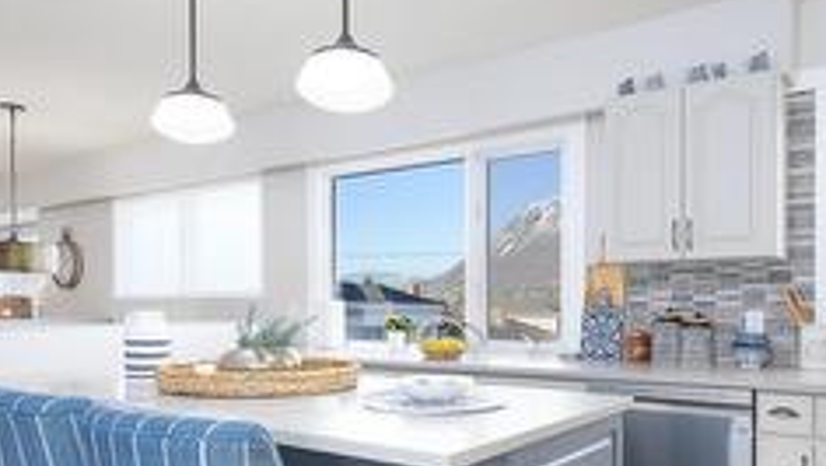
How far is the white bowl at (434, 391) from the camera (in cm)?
176.3
